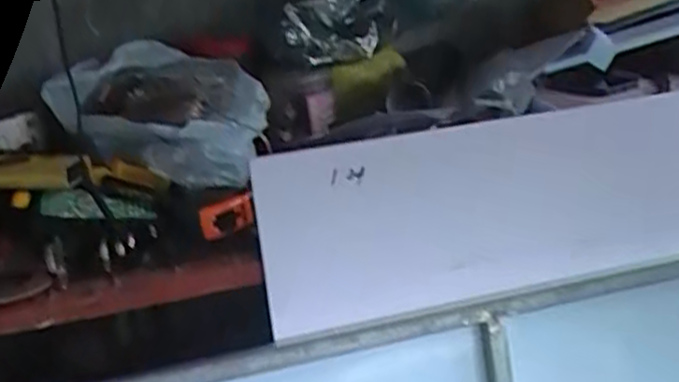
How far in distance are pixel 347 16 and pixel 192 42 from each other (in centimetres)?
20.7

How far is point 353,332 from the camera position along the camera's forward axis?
2.393 ft

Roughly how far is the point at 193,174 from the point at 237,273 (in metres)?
0.141

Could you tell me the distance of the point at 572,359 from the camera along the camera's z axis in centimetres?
78.4

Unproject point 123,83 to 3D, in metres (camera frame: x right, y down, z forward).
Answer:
(-0.260, -0.129, 0.876)

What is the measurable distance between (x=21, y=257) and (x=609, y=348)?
0.624 m

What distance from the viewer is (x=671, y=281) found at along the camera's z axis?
2.654 ft

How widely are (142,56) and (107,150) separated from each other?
0.452ft

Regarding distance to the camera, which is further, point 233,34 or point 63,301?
point 233,34

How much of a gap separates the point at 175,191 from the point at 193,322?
0.156 m

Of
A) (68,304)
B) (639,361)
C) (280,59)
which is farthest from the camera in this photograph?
(280,59)

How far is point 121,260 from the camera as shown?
0.702 m

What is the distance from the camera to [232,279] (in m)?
0.700

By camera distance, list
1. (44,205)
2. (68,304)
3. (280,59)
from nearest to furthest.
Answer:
1. (68,304)
2. (44,205)
3. (280,59)

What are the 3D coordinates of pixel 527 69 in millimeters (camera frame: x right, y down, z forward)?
(224, -145, 869)

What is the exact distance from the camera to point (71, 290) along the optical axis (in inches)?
26.03

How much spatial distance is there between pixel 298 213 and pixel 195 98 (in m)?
0.180

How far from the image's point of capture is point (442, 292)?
820 millimetres

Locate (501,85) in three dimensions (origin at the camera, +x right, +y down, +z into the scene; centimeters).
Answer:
(19.2, -12.5, 86.1)

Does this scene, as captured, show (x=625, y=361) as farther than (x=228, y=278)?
Yes

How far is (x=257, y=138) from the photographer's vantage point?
0.818 metres

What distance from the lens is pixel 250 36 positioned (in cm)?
97.0

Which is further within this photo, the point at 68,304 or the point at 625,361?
the point at 625,361
